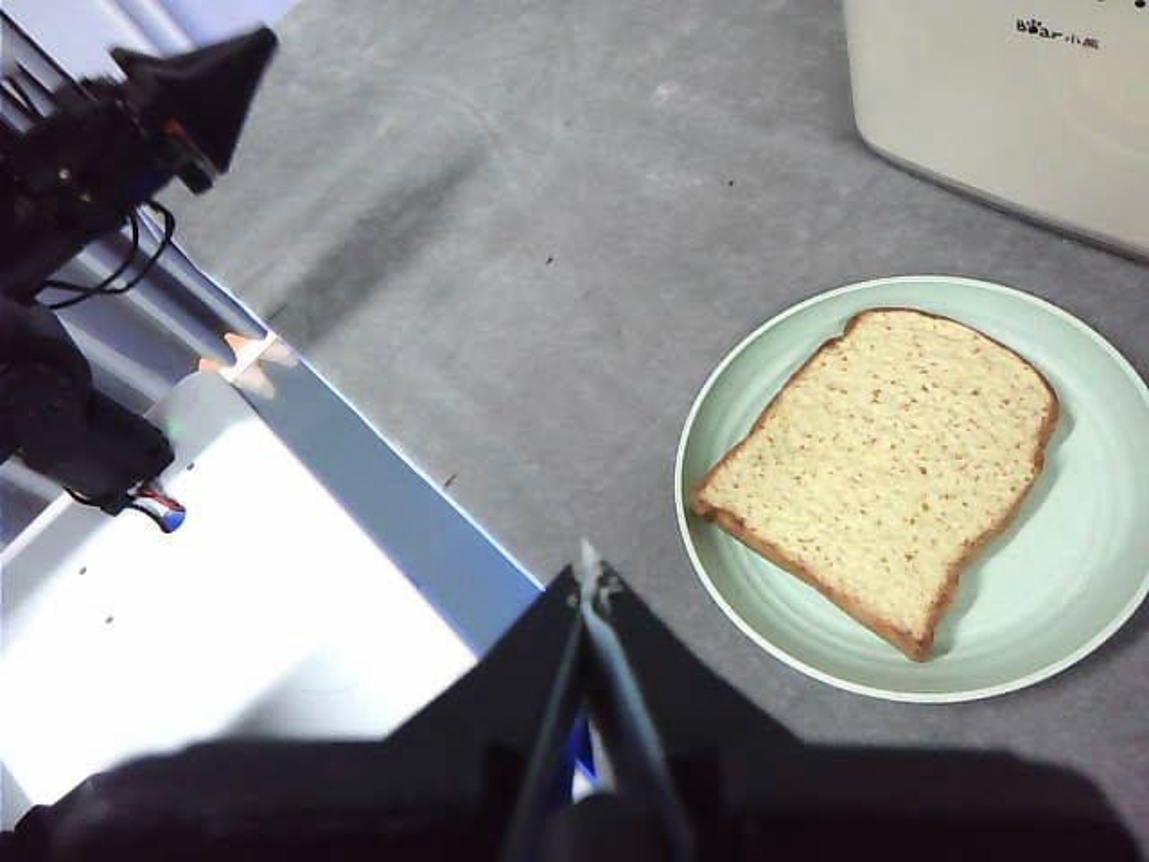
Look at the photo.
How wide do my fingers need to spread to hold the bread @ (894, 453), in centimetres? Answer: 11.0 centimetres.
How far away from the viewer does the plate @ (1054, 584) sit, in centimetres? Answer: 32.8 centimetres.
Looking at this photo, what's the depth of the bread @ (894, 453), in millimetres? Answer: 355 millimetres.
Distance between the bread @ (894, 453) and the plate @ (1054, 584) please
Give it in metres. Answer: 0.080 metres.
